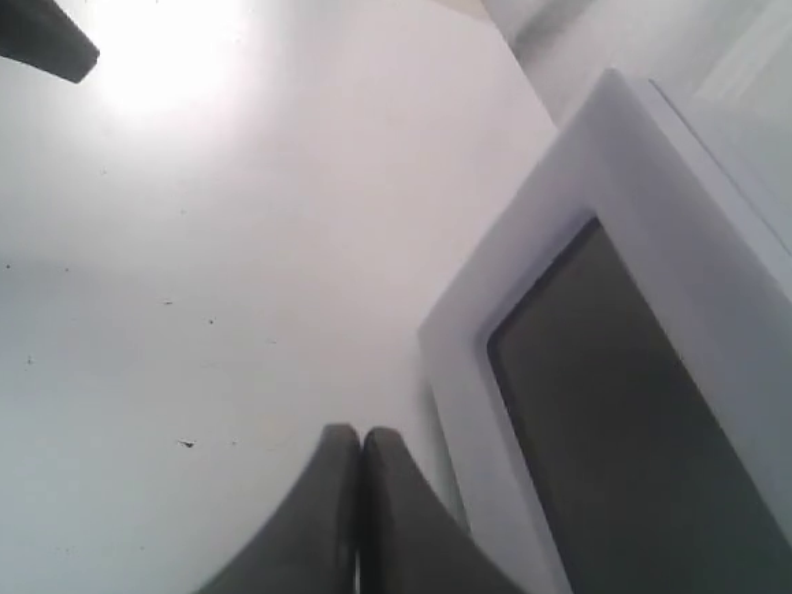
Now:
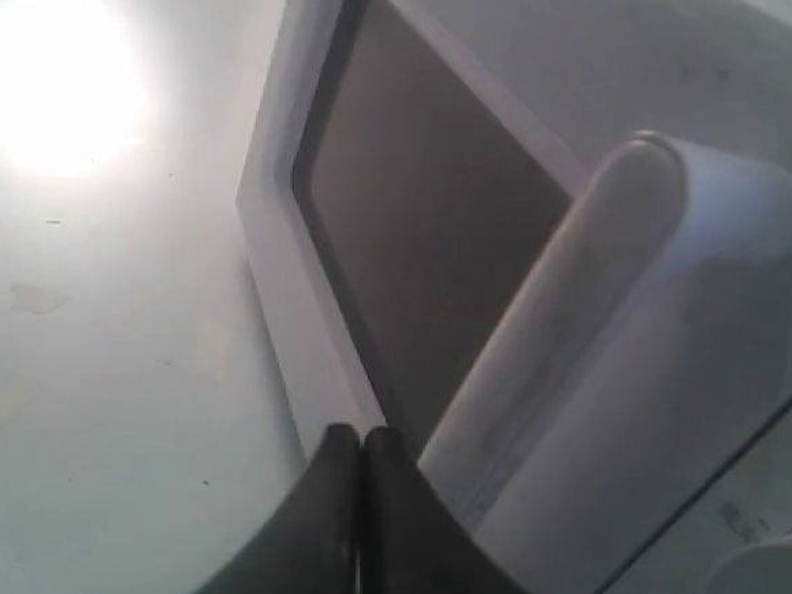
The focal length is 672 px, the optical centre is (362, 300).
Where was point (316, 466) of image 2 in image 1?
on the gripper
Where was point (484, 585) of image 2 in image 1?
on the gripper
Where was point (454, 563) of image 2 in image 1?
on the gripper
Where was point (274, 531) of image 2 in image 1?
on the gripper
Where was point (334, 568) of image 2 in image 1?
on the gripper
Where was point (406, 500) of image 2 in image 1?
on the gripper
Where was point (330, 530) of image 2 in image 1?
on the gripper
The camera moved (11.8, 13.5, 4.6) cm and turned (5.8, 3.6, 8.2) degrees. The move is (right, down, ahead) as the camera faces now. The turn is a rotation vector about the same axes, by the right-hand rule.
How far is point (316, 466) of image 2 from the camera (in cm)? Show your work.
In image 1: it moves with the camera, so can't triangulate
Estimated depth ~ 9.9 cm
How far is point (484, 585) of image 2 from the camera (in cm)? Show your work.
In image 1: it moves with the camera, so can't triangulate
Estimated depth ~ 7.2 cm
